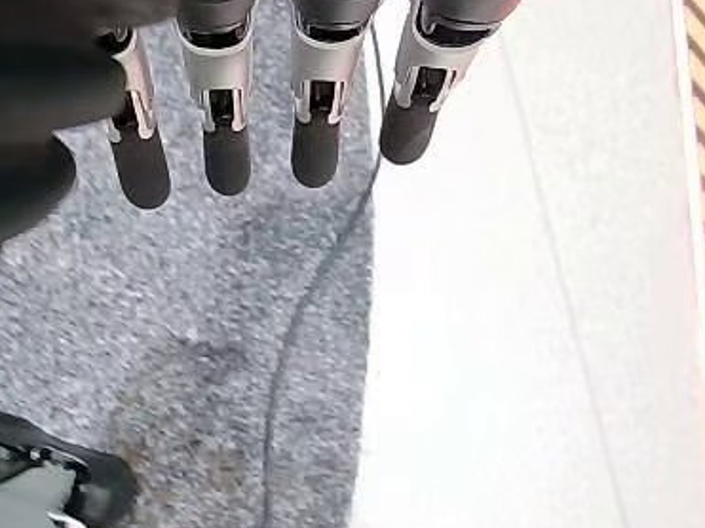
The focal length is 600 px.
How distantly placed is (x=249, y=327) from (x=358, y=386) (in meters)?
0.12

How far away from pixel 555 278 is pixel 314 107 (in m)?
0.58

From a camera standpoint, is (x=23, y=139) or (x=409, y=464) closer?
(x=23, y=139)

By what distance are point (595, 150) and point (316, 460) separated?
507mm

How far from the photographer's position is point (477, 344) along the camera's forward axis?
2.138ft

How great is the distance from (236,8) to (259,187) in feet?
1.52

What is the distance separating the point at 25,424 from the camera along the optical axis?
0.46 meters

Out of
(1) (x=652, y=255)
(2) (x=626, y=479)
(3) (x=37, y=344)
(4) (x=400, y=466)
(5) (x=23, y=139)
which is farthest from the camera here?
(1) (x=652, y=255)

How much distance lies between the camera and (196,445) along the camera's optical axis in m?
0.51

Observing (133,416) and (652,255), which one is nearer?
(133,416)

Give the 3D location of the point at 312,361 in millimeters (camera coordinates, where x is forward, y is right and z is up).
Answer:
(572, -38, -95)

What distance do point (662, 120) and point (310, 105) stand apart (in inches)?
30.28

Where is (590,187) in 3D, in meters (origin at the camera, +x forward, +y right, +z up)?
(0.765, 0.274, 0.087)

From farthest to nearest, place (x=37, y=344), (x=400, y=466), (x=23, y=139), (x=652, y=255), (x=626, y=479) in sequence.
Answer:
(x=652, y=255) → (x=626, y=479) → (x=400, y=466) → (x=37, y=344) → (x=23, y=139)

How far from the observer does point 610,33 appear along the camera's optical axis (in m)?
0.84

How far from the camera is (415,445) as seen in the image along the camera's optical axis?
595 millimetres

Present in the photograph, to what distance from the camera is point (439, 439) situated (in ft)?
1.99

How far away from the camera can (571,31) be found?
820mm

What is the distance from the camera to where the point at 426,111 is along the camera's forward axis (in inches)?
7.48

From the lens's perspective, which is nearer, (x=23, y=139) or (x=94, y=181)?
(x=23, y=139)

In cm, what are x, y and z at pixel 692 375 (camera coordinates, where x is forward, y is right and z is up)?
(75.0, 38.6, -13.2)

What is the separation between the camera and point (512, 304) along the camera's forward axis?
681mm

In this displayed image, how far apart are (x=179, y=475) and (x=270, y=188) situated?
0.29 metres
